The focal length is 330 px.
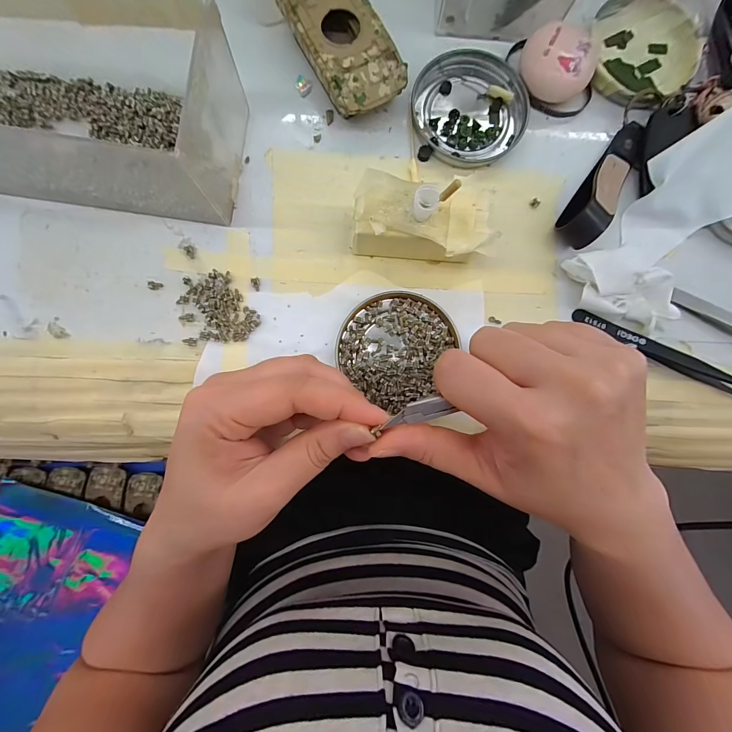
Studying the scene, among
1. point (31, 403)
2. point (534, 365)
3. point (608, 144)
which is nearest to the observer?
point (534, 365)

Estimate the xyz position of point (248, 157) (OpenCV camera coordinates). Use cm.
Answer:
(-8.0, -14.2, 22.7)

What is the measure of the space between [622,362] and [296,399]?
132mm

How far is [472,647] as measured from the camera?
18.1cm

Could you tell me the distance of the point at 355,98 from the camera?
0.693 ft

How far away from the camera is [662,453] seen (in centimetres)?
22.3

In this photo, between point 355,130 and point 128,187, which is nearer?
point 128,187

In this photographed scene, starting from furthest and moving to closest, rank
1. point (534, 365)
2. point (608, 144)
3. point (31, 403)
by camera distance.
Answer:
point (608, 144) → point (31, 403) → point (534, 365)

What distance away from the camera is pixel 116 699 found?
0.22 m

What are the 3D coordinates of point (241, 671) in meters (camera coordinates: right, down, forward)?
(-0.064, 0.156, 0.171)

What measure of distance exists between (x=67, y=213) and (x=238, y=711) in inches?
11.95

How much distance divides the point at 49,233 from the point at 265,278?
0.472ft

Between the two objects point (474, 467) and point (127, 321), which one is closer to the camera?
point (474, 467)

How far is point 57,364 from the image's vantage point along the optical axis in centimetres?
21.0

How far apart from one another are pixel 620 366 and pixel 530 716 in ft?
0.54

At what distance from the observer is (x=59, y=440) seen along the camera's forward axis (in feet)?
0.68

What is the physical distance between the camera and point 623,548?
0.523 ft

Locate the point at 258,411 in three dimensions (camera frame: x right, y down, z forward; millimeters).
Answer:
(-44, 19, 138)

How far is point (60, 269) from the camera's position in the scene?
0.22 m

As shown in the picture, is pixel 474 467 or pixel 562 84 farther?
pixel 562 84

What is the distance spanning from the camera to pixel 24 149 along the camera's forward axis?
0.689ft

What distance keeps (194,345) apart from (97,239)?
0.10m

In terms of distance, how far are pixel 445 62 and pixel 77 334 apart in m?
0.31
